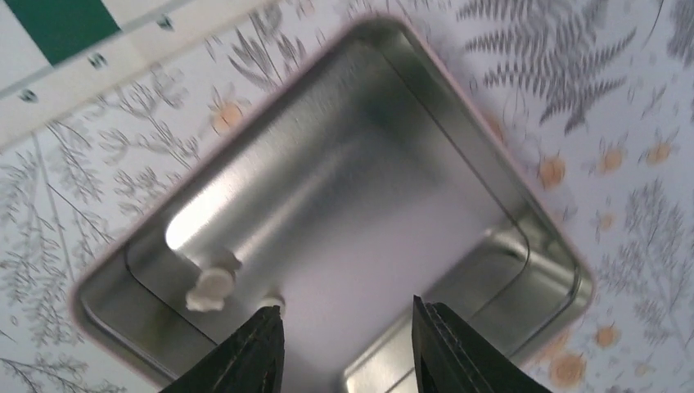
Along the tool axis, the metal tray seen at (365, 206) sits beyond the tool tip by 113 mm.
Taken left-right from the claw, the metal tray is located 5 mm right.
